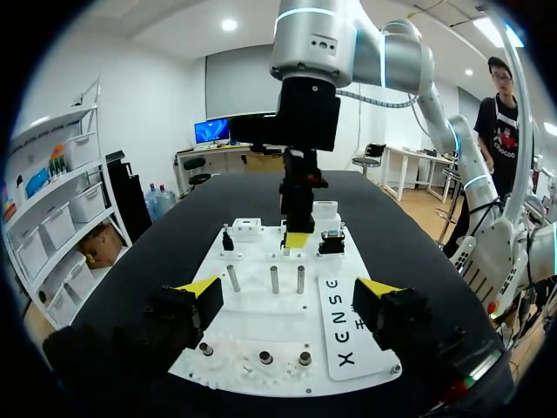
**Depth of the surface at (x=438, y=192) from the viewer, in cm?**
roughly 263.2 cm

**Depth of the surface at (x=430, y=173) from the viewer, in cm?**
roughly 263.5 cm

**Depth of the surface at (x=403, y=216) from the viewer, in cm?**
roughly 39.5 cm

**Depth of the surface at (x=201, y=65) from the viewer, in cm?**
roughly 232.2 cm

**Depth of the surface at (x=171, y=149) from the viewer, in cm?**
roughly 214.9 cm

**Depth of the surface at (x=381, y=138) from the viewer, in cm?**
roughly 246.2 cm

